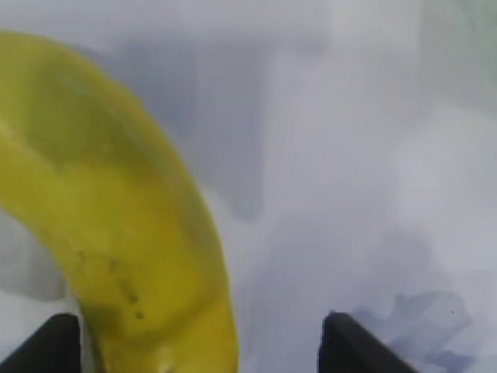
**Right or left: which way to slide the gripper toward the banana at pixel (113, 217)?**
Left.

